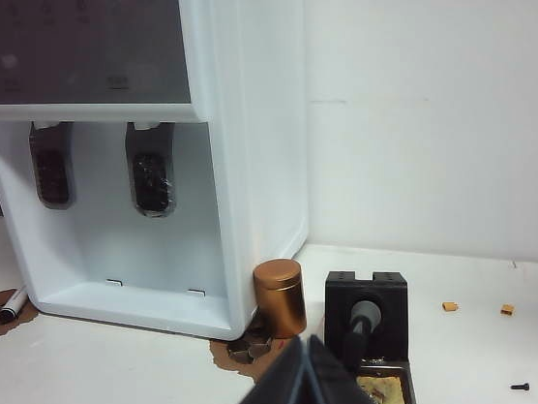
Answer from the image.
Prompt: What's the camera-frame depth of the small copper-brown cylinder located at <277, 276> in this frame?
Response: 16.1 in

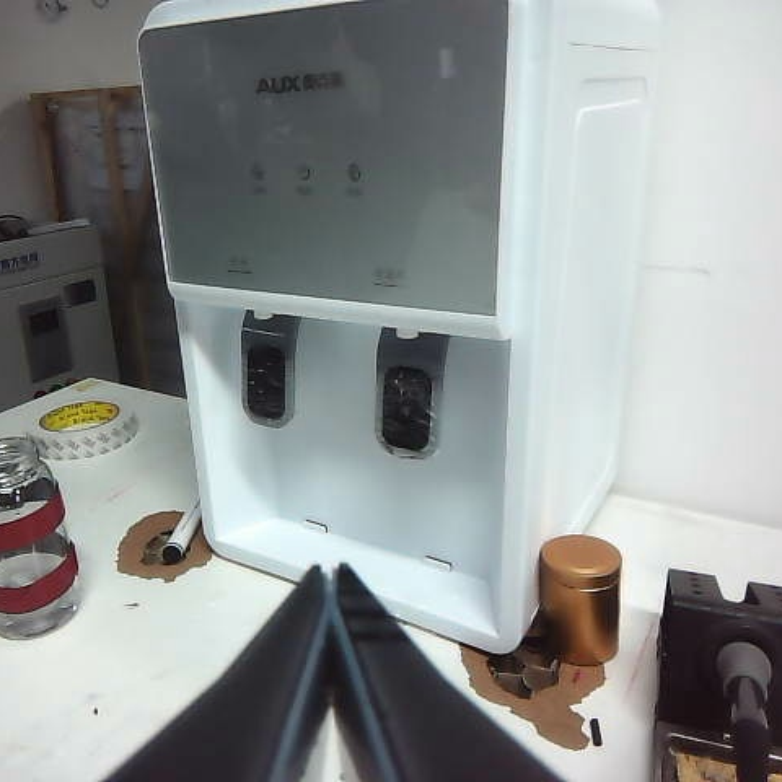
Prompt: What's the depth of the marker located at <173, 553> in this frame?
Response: 22.7 in

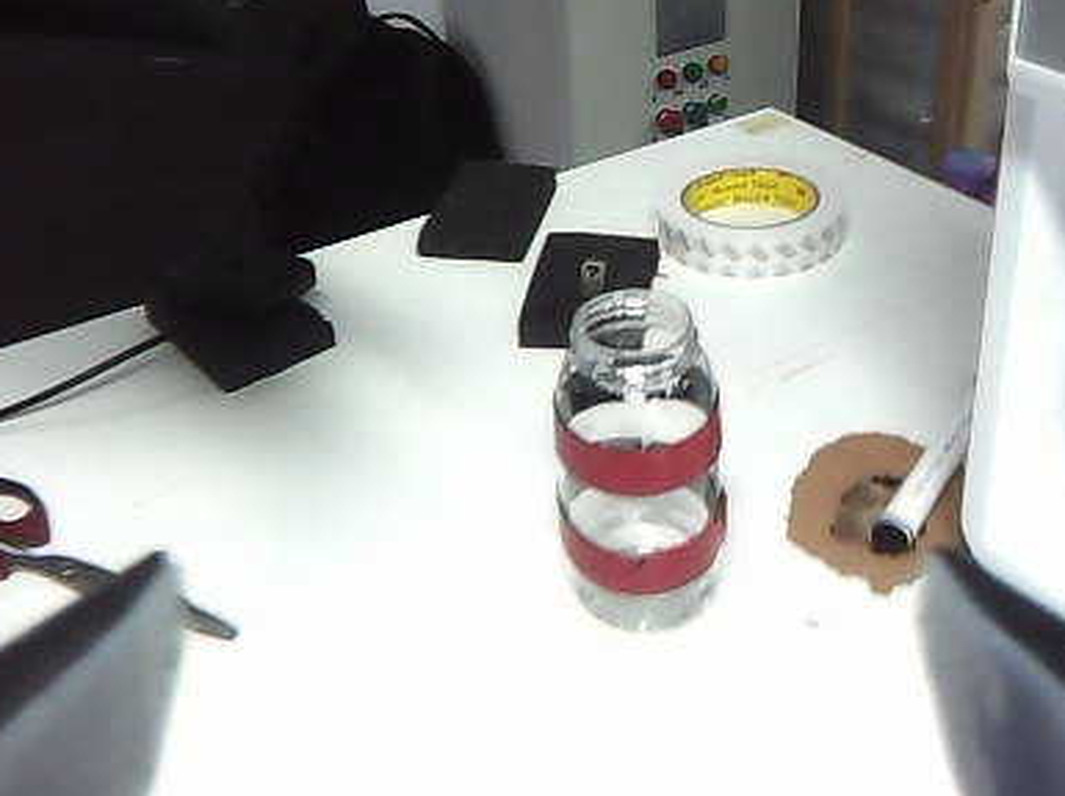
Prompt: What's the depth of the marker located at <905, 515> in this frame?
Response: 20.8 in

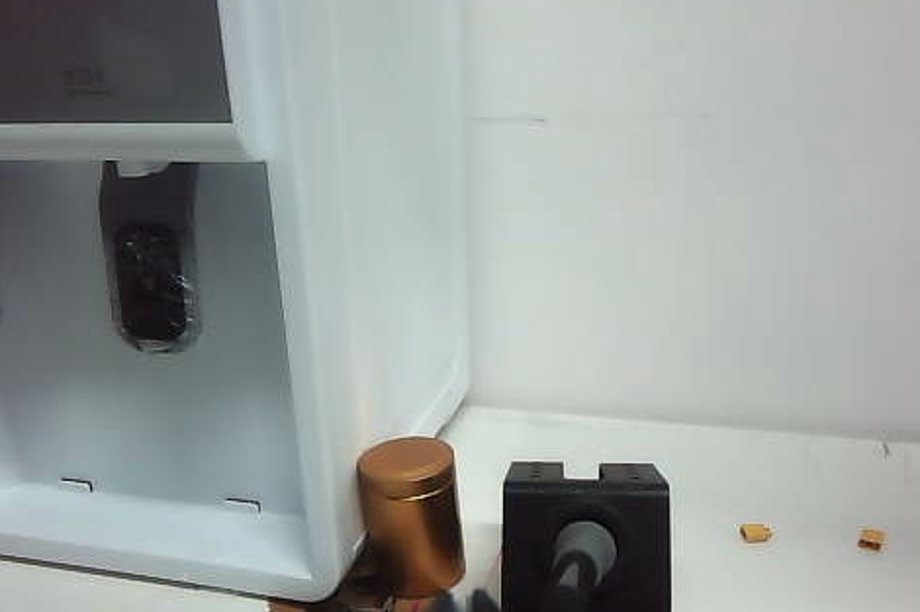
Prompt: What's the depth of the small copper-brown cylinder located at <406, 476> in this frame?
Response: 16.1 in

